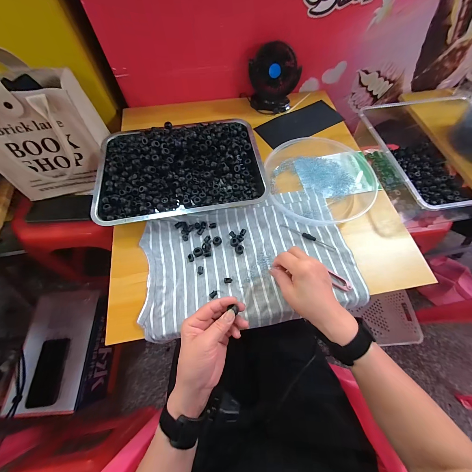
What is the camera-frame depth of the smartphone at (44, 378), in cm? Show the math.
Edge pixels: (59, 338), (39, 407)
Actual size across the view ≈ 20.5 cm
Size in pixels = √((59 − 39)² + (407 − 338)²) = 72 px
Focal length ≈ 210 px
Distance = focal length × actual size ÷ size in pixels = 210 × 20.5 ÷ 72 = 59.8 cm
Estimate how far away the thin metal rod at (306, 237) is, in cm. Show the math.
Edge pixels: (282, 224), (336, 249)
Actual size across the view ≈ 11.8 cm
Size in pixels = √((336 − 282)² + (249 − 224)²) = 60 px
Distance = focal length × actual size ÷ size in pixels = 210 × 11.8 ÷ 60 = 41.3 cm
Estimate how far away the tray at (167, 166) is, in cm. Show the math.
Edge pixels: (93, 193), (263, 167)
Actual size across the view ≈ 37.4 cm
Size in pixels = √((263 − 93)² + (193 − 167)²) = 172 px
Distance = focal length × actual size ÷ size in pixels = 210 × 37.4 ÷ 172 = 45.7 cm
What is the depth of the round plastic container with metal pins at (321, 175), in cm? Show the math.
Edge pixels: (267, 181), (378, 181)
Actual size across the view ≈ 25.1 cm
Size in pixels = 378 − 267 = 111 px
Distance = focal length × actual size ÷ size in pixels = 210 × 25.1 ÷ 111 = 47.5 cm
